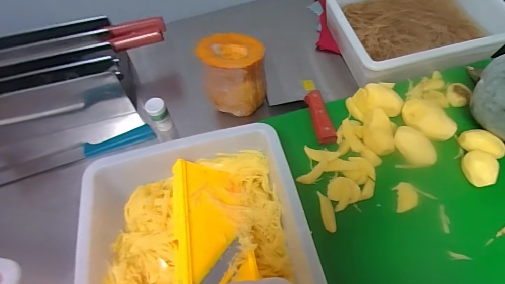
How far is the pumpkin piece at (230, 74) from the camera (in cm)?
60.8
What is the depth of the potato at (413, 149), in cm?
57.5
